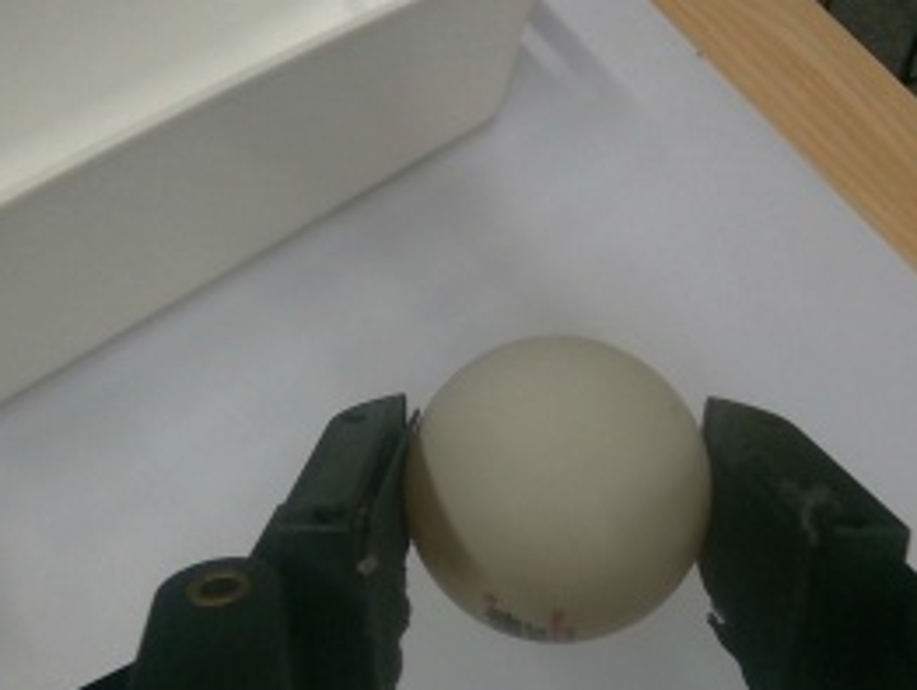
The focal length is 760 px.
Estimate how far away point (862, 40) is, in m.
1.22
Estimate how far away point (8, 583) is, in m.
0.24
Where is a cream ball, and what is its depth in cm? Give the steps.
Position in the image: (554, 485)
Edges: (407, 490), (708, 490)
Size in pixels = 708 − 407 = 301 px
Real size ≈ 3.7 cm
Distance = focal length × real size / size in pixels = 760 × 3.7 / 301 = 9.3 cm
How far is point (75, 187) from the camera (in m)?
0.19
